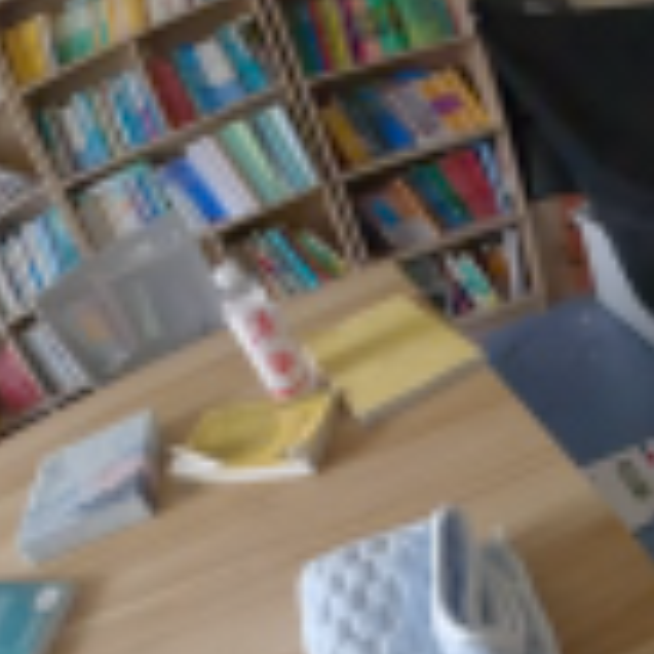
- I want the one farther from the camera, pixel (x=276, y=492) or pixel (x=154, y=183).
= pixel (x=154, y=183)
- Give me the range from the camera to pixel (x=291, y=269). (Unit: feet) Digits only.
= 7.1
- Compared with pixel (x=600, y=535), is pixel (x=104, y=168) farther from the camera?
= Yes
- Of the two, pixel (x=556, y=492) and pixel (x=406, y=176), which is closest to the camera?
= pixel (x=556, y=492)
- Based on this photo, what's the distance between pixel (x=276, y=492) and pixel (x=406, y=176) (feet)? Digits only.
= 5.3
